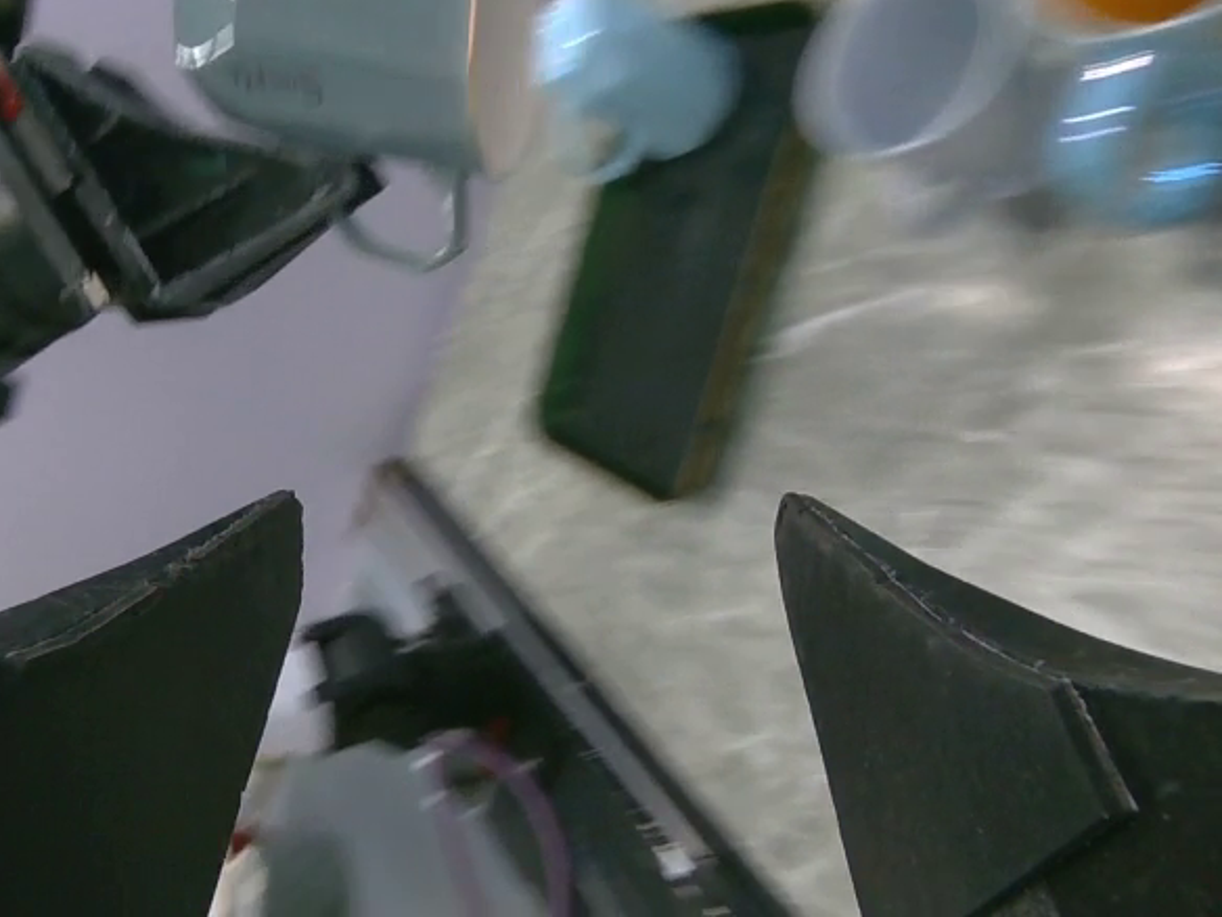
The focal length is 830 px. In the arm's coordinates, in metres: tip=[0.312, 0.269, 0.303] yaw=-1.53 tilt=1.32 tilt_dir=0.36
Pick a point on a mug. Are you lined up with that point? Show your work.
Mug: pixel (373, 36)
Where the gripper would land if lowered straight down: (1129, 591)
Error right in the picture: about -0.077 m
Error up in the picture: about 0.153 m
Picture right, in the arm's axes = (cos(yaw), sin(yaw)) = (cos(-1.53), sin(-1.53)) = (0.041, -0.999)
Picture up, in the arm's axes = (-sin(yaw), cos(yaw)) = (0.999, 0.041)
Move = error right * picture right + error up * picture up = -0.077 * (0.041, -0.999) + 0.153 * (0.999, 0.041) = (0.150, 0.083) m
Target = tip + move = (0.312, 0.269) + (0.150, 0.083) = (0.462, 0.352) m
Length of the move = sqrt(0.150^2 + 0.083^2) = 0.171 m
Lined up (within 0.02 m)? 0.171 >= 0.02, so no
